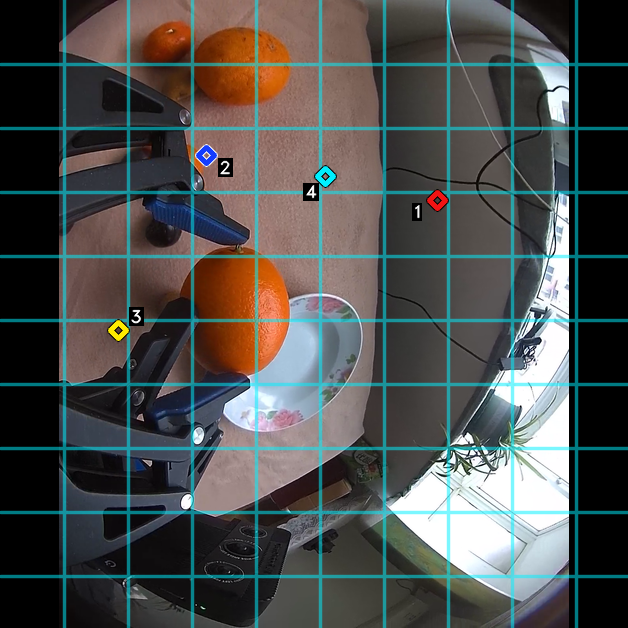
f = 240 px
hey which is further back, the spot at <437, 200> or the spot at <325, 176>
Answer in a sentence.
Between the spot at <437, 200> and the spot at <325, 176>, the more distant from the lens is the spot at <437, 200>.
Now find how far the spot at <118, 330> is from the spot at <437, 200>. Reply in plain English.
Straight-line distance, the spot at <437, 200> to the spot at <118, 330>: 0.426 m.
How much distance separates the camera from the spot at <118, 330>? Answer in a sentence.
The distance between the lens and the spot at <118, 330> is 0.152 m.
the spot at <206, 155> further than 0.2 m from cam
No
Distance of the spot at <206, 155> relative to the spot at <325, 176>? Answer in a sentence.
Taking depth into account, the spot at <325, 176> and the spot at <206, 155> are 0.110 m apart.
